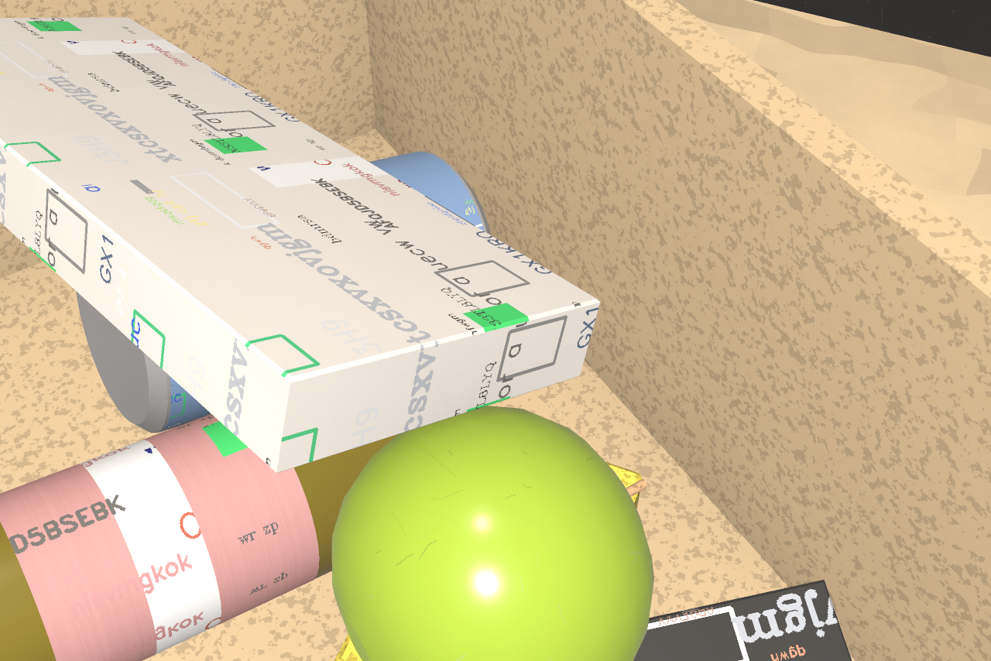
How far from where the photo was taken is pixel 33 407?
0.457m

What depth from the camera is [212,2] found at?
470 mm

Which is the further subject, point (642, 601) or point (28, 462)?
point (28, 462)

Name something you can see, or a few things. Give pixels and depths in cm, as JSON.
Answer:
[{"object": "box", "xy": [262, 249], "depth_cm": 27.5}]

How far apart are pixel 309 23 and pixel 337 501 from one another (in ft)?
0.804

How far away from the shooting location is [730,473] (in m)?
0.413

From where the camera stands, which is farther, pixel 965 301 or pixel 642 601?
pixel 965 301

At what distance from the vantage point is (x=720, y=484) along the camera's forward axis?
0.423 meters

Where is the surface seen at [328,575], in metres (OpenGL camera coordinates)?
(-0.058, -0.085, -0.412)

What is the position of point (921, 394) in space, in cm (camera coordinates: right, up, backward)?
(11.1, -1.7, -30.9)

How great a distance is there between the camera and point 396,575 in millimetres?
248

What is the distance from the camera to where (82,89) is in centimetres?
34.5

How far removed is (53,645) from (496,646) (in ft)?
0.419

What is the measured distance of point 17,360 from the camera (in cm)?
47.2

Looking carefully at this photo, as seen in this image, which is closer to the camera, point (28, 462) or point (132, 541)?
point (132, 541)

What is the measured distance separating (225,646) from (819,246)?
23.0 centimetres

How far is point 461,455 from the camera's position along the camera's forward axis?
0.256 meters

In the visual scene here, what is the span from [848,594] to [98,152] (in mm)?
263
